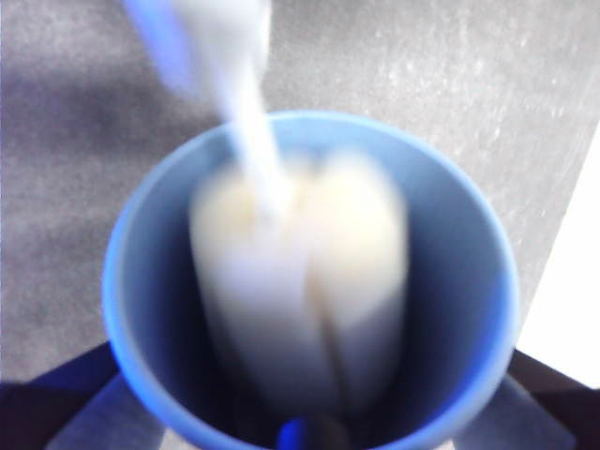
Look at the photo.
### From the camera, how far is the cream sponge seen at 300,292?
8.7 cm

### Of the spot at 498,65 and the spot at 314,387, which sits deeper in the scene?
The spot at 498,65

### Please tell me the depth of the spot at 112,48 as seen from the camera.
13.1 cm

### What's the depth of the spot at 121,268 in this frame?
7.1 cm

